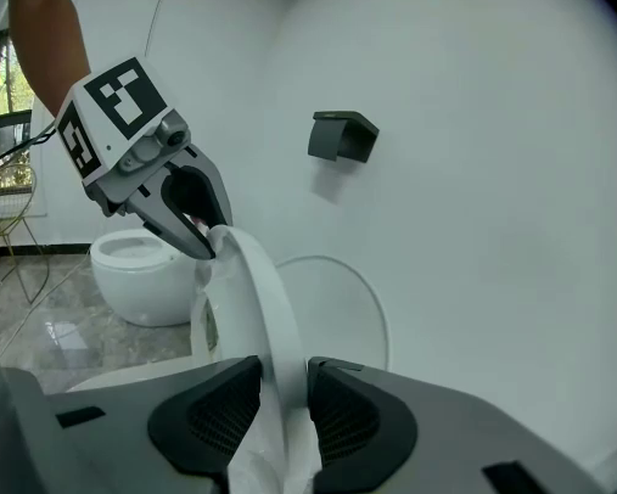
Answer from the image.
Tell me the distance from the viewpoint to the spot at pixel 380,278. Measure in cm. About 45.2 centimetres from the camera.
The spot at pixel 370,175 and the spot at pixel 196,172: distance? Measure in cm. Around 44.4 centimetres.
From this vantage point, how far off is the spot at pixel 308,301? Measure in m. It's roughly 0.255 metres from the lens.
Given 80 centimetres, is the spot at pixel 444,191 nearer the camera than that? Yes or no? yes
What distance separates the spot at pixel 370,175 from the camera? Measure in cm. It's roughly 48.5 centimetres from the lens.
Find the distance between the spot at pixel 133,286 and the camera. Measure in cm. Roughly 55.1 centimetres.
